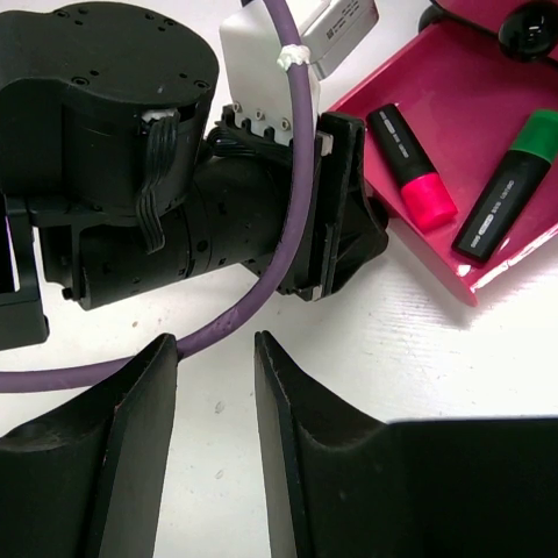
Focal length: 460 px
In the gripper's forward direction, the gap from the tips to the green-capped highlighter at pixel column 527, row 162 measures 159 mm.
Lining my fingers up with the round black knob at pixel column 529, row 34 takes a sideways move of 164 mm to the right.
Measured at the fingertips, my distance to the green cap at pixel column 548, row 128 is 272 mm.
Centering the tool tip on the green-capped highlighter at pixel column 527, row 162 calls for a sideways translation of 192 mm to the right.
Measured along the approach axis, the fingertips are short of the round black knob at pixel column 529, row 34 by 173 mm.
